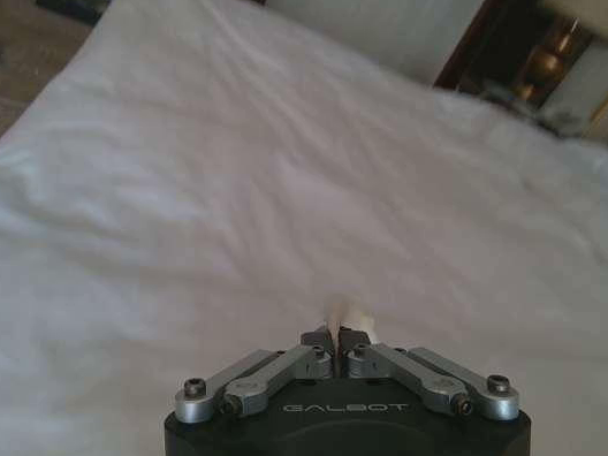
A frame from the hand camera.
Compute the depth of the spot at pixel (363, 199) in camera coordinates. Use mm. 658 mm
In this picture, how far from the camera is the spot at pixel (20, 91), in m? 1.637 m
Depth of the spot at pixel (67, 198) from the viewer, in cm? 43.1 cm
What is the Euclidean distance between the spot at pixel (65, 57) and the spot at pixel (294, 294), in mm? 1983 mm
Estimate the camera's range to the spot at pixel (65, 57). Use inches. 77.3 in
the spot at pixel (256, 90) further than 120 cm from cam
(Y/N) N
